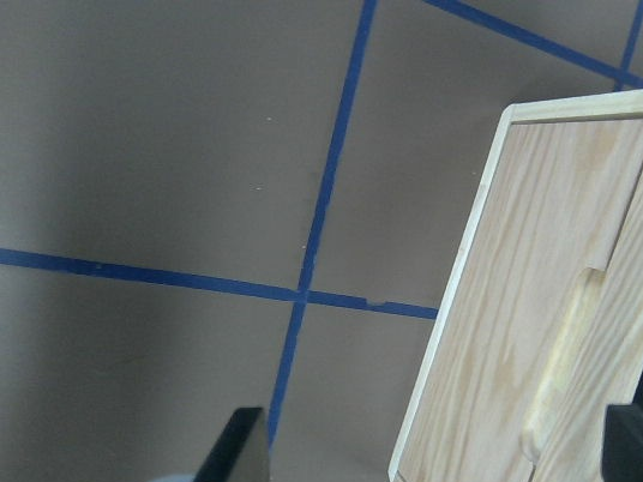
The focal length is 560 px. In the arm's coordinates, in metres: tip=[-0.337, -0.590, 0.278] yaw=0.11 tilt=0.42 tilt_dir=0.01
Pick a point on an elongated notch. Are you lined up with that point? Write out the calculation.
Elongated notch: at (580, 308)
Spot straight below the gripper: (261, 256)
Offset right in the picture ≈ 0.161 m
Offset up in the picture ≈ -0.021 m
Picture right, in the arm's axes = (cos(yaw), sin(yaw)) = (cos(0.11), sin(0.11)) = (0.994, 0.110)
Picture up, in the arm's axes = (-sin(yaw), cos(yaw)) = (-0.110, 0.994)
Move = offset right × picture right + offset up × picture up = 0.161 × (0.994, 0.110) + (-0.021) × (-0.110, 0.994) = (0.162, -0.003) m
Goal = tip + move = (-0.337, -0.590) + (0.162, -0.003) = (-0.175, -0.593) m
Length of the move = √(0.162² + (-0.003)²) = 0.162 m
Lined up (within 0.02 m)? 0.162 ≥ 0.02, so no
